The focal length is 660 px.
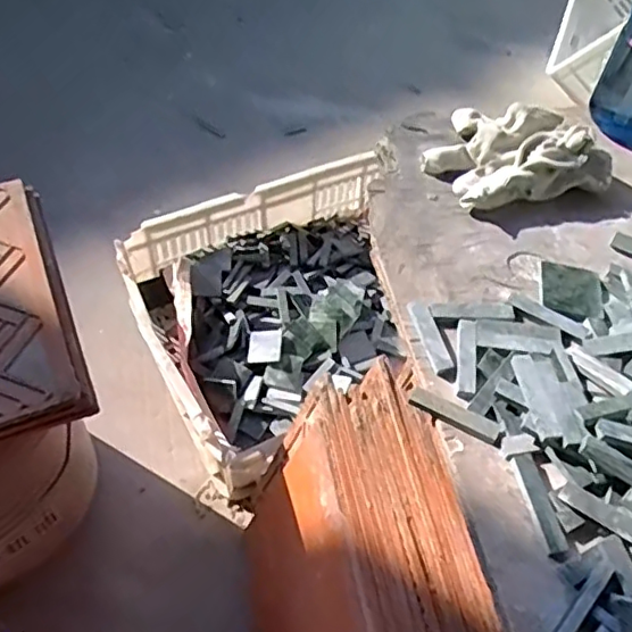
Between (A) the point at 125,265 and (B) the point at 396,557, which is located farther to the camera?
(A) the point at 125,265

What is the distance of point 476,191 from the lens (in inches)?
20.84

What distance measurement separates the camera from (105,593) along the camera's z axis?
0.840 m

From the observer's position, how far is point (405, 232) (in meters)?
0.527

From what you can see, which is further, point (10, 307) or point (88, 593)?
point (88, 593)

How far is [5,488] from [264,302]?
43.4 centimetres

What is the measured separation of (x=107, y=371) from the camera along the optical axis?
905 mm

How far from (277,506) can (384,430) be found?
21.9 centimetres

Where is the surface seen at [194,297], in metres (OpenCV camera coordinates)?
(-0.164, -0.025, 0.894)

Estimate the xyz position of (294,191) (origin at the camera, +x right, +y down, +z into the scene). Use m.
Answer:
(-0.030, -0.180, 0.951)

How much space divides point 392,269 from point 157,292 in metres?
0.501

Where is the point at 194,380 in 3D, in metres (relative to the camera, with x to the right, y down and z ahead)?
(-0.160, 0.085, 0.868)

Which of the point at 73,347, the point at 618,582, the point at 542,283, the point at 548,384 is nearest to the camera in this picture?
the point at 618,582

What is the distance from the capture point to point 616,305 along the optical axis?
495mm

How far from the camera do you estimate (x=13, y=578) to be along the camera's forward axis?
77.2 cm

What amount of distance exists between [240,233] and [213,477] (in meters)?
0.344

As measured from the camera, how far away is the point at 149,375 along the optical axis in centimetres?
90.1

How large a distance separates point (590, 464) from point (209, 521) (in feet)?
1.846

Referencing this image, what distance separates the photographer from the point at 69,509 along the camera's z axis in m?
0.702

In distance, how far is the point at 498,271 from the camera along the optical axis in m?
0.511

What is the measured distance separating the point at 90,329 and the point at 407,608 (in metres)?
0.588

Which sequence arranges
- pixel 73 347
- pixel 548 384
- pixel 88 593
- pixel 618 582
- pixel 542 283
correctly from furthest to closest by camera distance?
pixel 88 593 → pixel 73 347 → pixel 542 283 → pixel 548 384 → pixel 618 582

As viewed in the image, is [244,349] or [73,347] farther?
[244,349]
